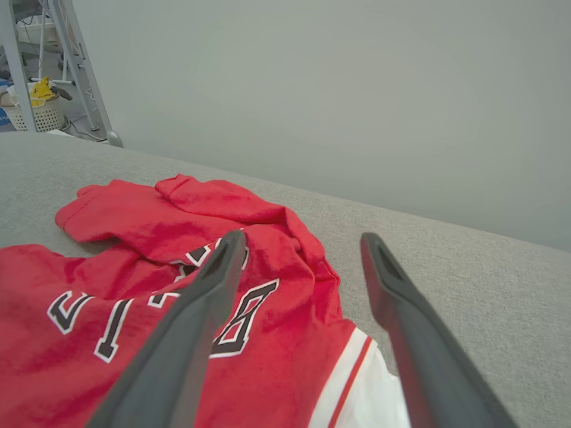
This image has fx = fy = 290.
more distant of the spot at [238, 371] / the spot at [414, 82] - the spot at [414, 82]
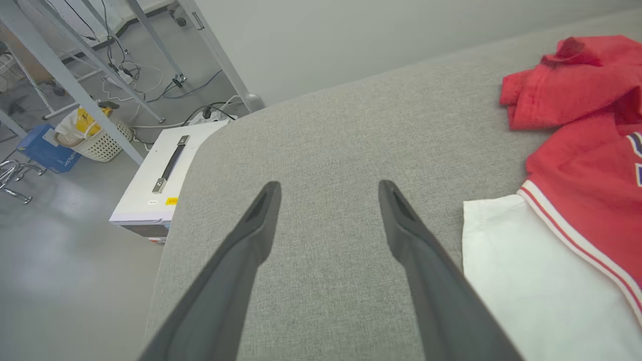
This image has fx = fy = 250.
more distant of the spot at [183, 175] / the basket located at [100, 140] - the basket located at [100, 140]
